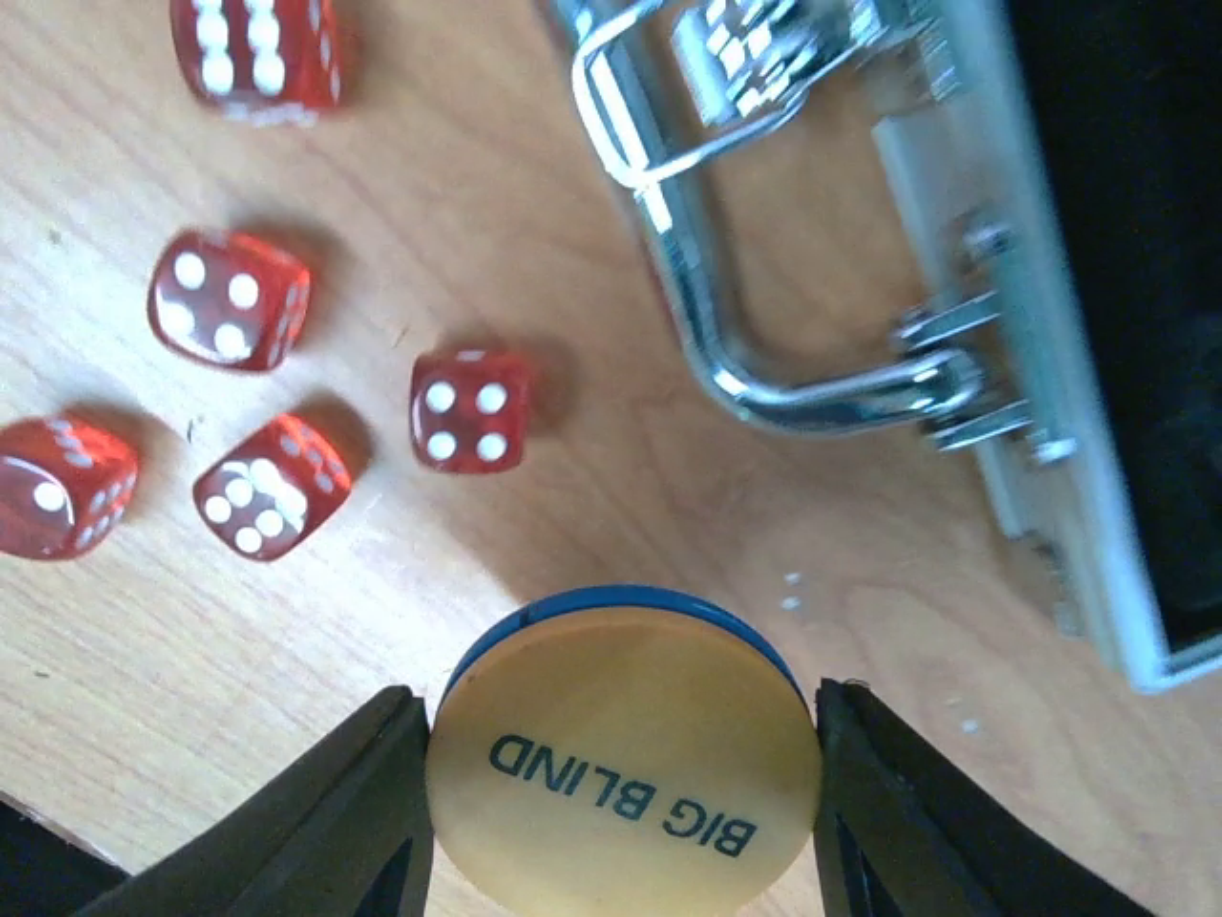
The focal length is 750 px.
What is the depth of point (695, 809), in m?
0.091
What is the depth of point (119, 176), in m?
0.105
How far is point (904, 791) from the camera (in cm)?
7.1
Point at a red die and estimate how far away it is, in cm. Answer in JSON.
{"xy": [65, 469], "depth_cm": 10.3}
